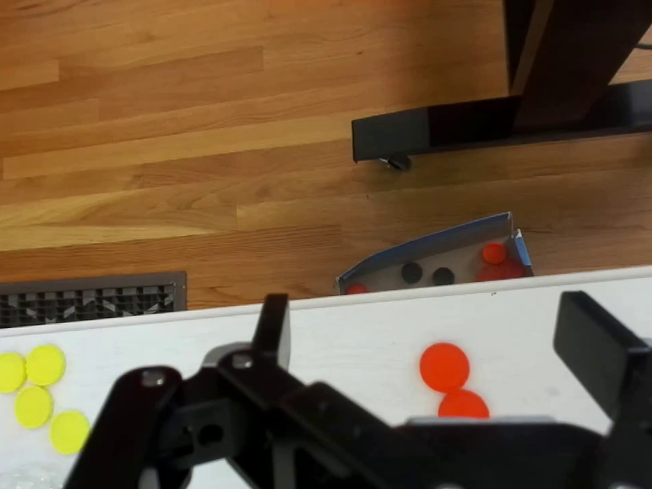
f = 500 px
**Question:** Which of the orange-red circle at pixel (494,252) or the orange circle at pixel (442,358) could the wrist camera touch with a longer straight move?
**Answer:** the orange-red circle

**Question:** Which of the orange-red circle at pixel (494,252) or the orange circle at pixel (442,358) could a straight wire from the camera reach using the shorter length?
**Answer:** the orange circle

